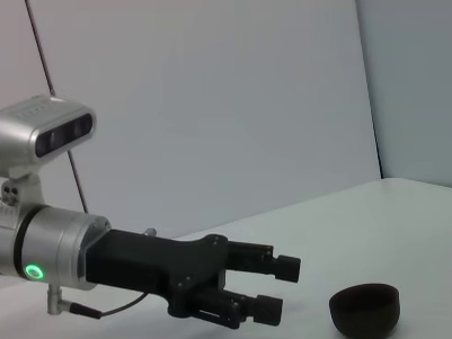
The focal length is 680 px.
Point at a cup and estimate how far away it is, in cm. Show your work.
Pixel: (365, 312)
Opposite edges: (330, 313), (399, 313)
Size in the image = 399 - 330 = 69 px
True size ≈ 4.9 cm
Distance from the camera = focal length × true size / size in the image = 680 × 4.9 / 69 = 48.3 cm
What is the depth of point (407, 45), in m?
0.852
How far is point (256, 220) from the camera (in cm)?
87.3
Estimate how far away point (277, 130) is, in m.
0.893
